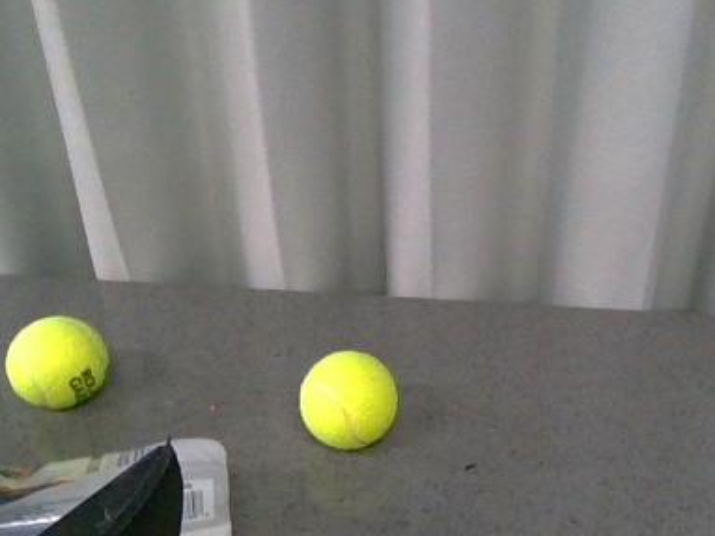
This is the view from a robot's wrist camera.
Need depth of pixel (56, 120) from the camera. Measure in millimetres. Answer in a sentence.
Pixel (56, 120) sits about 706 mm away.
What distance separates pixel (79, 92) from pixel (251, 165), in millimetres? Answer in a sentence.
That's roughly 153 mm.
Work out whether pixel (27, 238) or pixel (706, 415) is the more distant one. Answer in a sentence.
Pixel (27, 238) sits farther back.
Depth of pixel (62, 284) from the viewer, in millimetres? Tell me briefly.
Approximately 763 mm.
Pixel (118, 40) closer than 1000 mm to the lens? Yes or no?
yes
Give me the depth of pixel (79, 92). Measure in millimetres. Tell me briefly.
Roughly 657 mm from the viewpoint.
